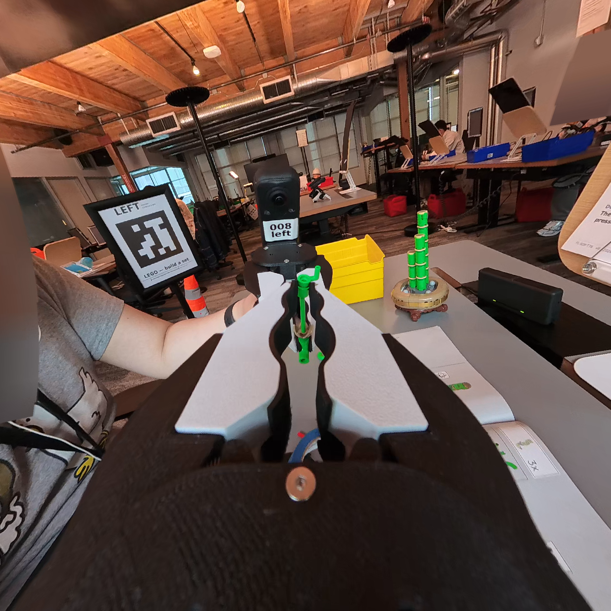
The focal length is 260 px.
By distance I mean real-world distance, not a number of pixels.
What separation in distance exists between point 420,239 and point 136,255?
85.9 cm

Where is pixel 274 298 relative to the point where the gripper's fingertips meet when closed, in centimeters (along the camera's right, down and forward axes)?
(-1.2, 1.0, -3.7)

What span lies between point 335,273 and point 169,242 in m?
0.66

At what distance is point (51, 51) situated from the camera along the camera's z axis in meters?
2.40

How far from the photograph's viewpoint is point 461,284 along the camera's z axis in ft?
1.83

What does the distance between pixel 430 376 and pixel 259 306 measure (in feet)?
0.23

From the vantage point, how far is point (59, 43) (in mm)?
2352

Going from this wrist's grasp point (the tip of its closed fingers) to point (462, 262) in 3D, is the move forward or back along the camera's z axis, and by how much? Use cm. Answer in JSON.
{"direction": "forward", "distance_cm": 50.2}

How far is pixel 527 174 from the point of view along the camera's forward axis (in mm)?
1840

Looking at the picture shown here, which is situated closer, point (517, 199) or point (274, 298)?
point (274, 298)

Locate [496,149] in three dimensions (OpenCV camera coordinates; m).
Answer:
(1.728, -1.417, 2.322)

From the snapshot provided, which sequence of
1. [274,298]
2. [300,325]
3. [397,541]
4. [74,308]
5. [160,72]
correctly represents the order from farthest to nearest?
[160,72], [74,308], [300,325], [274,298], [397,541]

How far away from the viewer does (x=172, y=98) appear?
7.792 feet

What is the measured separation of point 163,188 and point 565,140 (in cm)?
225.1

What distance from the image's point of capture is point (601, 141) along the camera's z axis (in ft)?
5.39

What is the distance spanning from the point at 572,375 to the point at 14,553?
0.66 meters

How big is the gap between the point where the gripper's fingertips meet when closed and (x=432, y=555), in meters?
0.13

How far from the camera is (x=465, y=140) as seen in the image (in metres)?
3.54

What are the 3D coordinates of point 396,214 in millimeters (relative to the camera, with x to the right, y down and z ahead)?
(1571, -1560, 4403)

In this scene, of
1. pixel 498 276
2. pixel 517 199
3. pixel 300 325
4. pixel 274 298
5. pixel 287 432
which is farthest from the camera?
pixel 517 199

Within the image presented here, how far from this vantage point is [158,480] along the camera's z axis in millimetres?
54

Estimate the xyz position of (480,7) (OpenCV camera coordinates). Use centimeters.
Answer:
(305.9, -519.9, 447.6)

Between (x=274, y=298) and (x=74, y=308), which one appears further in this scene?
(x=74, y=308)

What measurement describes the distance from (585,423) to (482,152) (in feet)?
9.61

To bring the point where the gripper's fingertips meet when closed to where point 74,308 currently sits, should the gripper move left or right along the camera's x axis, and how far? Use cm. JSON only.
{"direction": "left", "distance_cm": 35.1}

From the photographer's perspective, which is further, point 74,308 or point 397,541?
point 74,308

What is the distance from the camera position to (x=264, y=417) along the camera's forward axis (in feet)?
0.23
